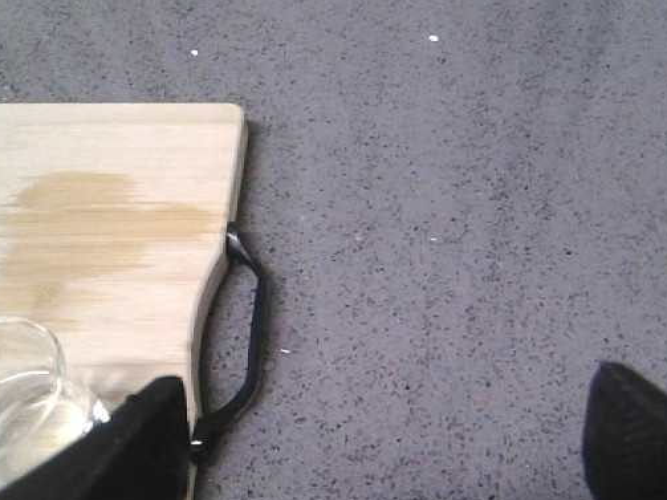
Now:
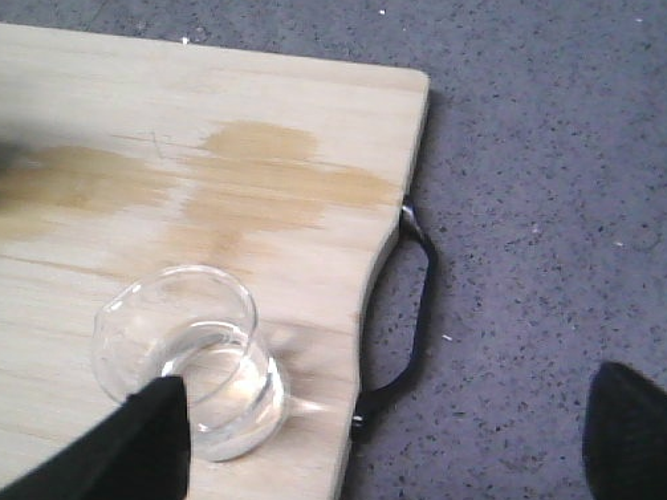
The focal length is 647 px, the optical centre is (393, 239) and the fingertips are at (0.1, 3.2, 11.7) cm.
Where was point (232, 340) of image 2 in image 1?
[60, 391]
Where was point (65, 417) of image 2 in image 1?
out of view
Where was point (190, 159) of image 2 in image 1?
[1, 218]
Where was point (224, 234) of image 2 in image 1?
[44, 287]
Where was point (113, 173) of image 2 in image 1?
out of view
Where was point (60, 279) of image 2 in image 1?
out of view
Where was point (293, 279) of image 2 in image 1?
[120, 320]
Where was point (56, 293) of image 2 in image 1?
out of view
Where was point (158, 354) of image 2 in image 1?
out of view
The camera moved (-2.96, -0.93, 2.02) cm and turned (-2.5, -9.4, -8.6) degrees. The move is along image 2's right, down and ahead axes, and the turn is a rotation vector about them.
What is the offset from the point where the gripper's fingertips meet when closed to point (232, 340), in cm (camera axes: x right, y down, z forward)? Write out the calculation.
In image 1: (60, 391)
Lens distortion: small
Without the rotation = (60, 391) rotated by (2.5, 9.4, 8.6) degrees = (171, 312)
Disparity in x = 171 - 232 = -61 px
Pixels from centre = 171 - 393 = -222 px
Depth = (focal length × move right - pixels from centre × move ahead) / disparity = (647 × (-2.96) - (-222) × 2.02) / (-61) = (-1915.12 - (-448.44)) / (-61) = -1466.68 / (-61) = 24.0 cm
Right of the camera = (x - centre x) × depth / focal length = (232 - 393) × 24.0 / 647 = -6.0 cm
Down from the camera = (y - centre y) × depth / focal length = (340 - 239) × 24.0 / 647 = 3.7 cm
From the fingertips = (right, down, depth) - fingertips = (-6.0, 3.7, 24.0) - (0.1, 3.2, 11.7) = (-6.1, 0.5, 12.3) cm
Is that point where the fingertips would close? no
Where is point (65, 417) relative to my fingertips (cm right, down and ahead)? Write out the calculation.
In image 1: out of view, so can't triangulate
Depth by eye ≈ 24.1 cm
Right of the camera ≈ -12.1 cm
Down from the camera ≈ 6.5 cm
From the fingertips = (right, down, depth) - fingertips = (-12.1, 6.5, 24.1) - (0.1, 3.2, 11.7) = (-12.2, 3.3, 12.4) cm
Is that point where the fingertips would close? no
